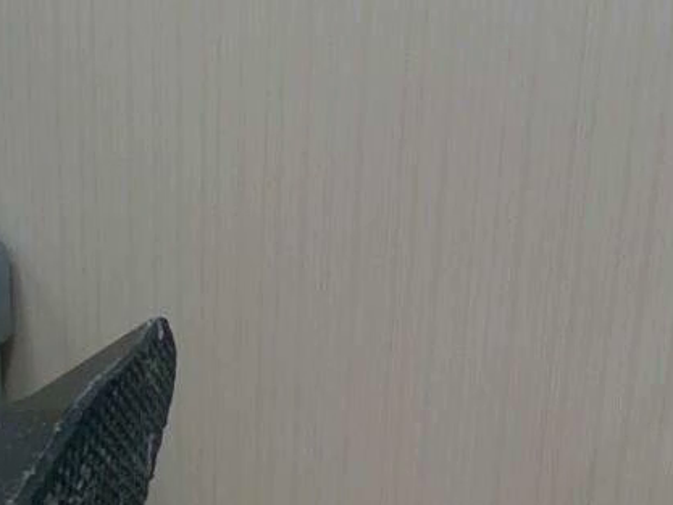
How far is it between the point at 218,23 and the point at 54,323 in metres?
0.363

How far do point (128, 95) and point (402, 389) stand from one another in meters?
0.397

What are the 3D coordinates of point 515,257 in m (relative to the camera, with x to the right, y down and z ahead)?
(0.190, 0.005, 0.822)

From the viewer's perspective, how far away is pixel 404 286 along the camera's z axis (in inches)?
34.16

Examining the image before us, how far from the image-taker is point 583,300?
0.807 m

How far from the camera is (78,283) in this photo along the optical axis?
3.280 ft

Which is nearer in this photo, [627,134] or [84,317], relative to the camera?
[627,134]

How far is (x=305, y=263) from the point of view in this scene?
2.954 feet

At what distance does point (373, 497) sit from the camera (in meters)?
0.927

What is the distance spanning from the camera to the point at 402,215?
2.802 ft

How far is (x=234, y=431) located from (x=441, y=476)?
25.6 cm

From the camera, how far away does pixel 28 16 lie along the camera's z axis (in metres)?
0.956

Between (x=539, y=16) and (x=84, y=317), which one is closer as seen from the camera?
(x=539, y=16)

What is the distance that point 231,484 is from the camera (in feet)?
3.235

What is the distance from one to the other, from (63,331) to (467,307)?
0.507 meters

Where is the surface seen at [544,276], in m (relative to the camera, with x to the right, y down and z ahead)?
(0.220, 0.020, 0.815)

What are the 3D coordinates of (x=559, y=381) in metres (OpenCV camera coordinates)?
(0.241, 0.106, 0.830)

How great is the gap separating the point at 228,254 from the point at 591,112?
42.2cm

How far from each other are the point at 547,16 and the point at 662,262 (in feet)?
0.718

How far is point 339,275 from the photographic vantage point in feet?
2.919

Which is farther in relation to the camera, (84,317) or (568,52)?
(84,317)
